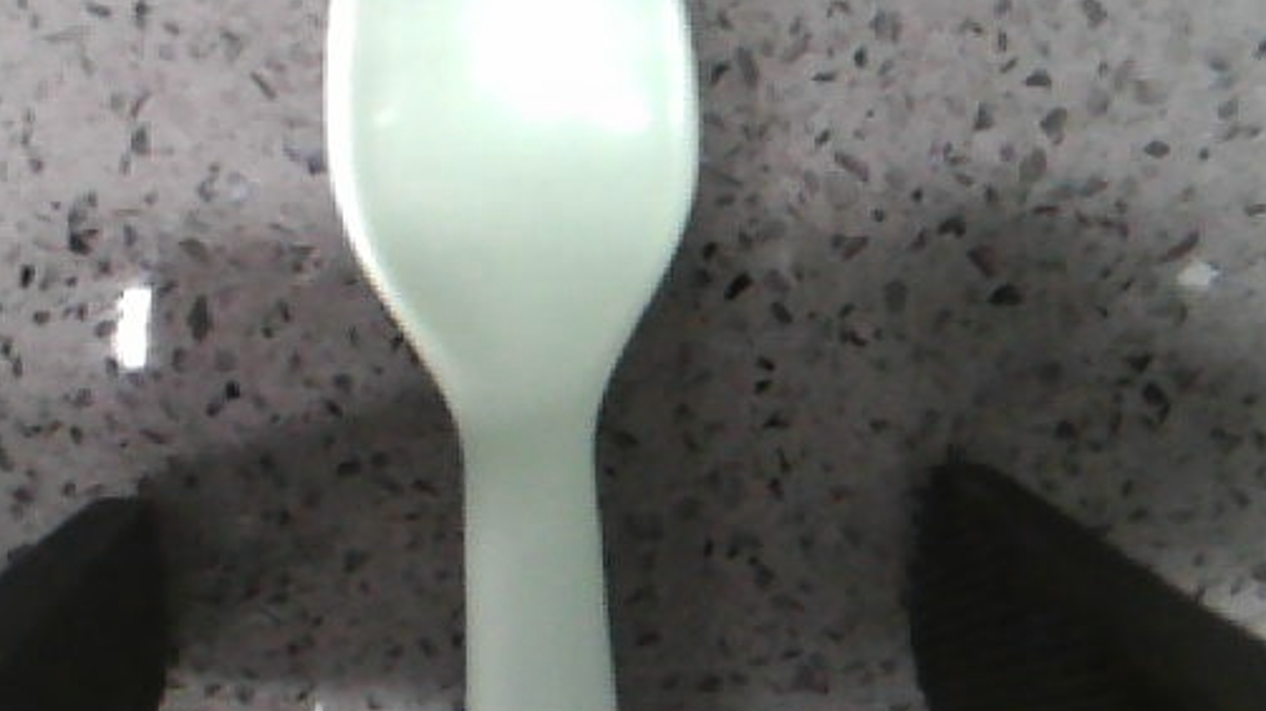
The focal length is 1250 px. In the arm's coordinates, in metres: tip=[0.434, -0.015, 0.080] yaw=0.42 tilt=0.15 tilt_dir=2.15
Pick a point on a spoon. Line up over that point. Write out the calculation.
Spoon: pixel (508, 39)
Where the gripper would land: (532, 564)
Offset right in the image ≈ -0.003 m
Offset up in the image ≈ 0.049 m
Image right, in the arm's axes = (cos(yaw), sin(yaw)) = (cos(0.42), sin(0.42)) = (0.913, 0.408)
Image up, in the arm's axes = (-sin(yaw), cos(yaw)) = (-0.408, 0.913)
Move = offset right · image right + offset up · image up = -0.003 · (0.913, 0.408) + 0.049 · (-0.408, 0.913) = (-0.023, 0.044) m
Target = tip + move = (0.434, -0.015) + (-0.023, 0.044) = (0.411, 0.029) m
Distance to move = √((-0.023)² + 0.044²) = 0.050 m
Already lined up (within 0.02 m)? 0.050 ≥ 0.02, so no
